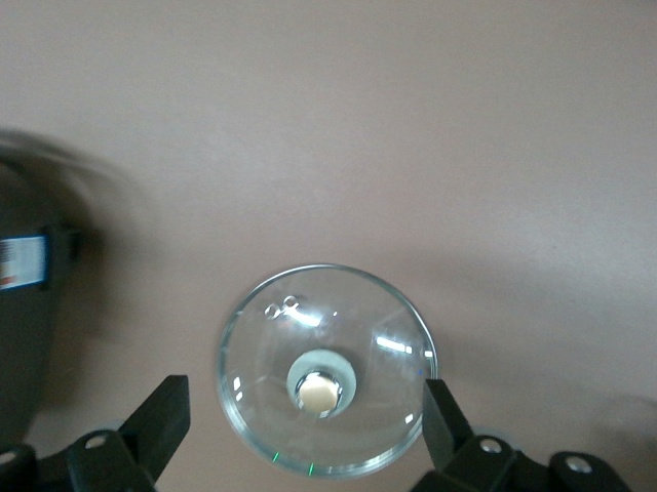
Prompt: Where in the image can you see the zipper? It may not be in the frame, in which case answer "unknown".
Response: unknown

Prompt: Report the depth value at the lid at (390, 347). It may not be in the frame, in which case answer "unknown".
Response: 428 mm

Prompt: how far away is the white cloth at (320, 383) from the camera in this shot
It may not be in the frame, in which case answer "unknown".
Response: unknown

